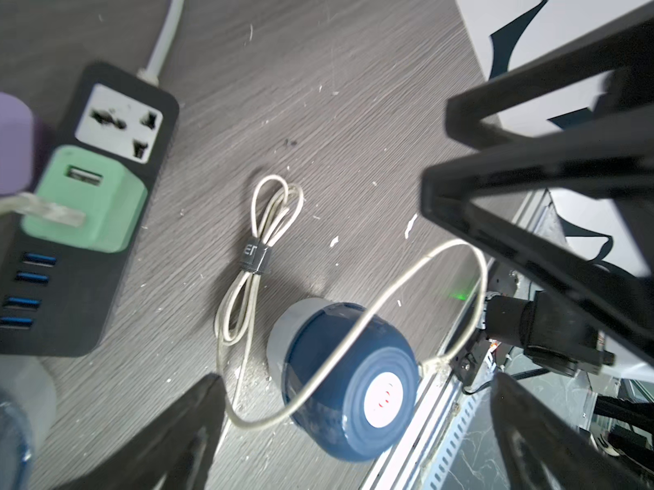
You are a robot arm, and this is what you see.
> If you want to line up with the black plastic power strip at column 55, row 286, is it a left or a right move? Answer in a sentence.
To reach the black plastic power strip at column 55, row 286, the hand has to go left.
> With respect to the gripper, is the green adapter at column 88, row 182 located on the left or on the right? Answer in a sentence.
From the hand's current position, the green adapter at column 88, row 182 is to the left.
> Along the gripper's pointing direction, how far is the fingertip plane from the green adapter at column 88, row 182? Use millimetres. Answer in a sentence.
Looking down the gripper's axis, the fingertips are behind the green adapter at column 88, row 182 by 64 mm.
> Figure out if the end effector must move up or down in its own image frame to point at the green adapter at column 88, row 182. Answer in a sentence.
For pointing at the green adapter at column 88, row 182, the required shift in the wrist image is up.
> find the forward offset of the black plastic power strip at column 55, row 286 from the fingertips along the gripper's axis
Use millimetres. Answer in a sentence.
To be level with the black plastic power strip at column 55, row 286, the gripper must still advance 60 mm.
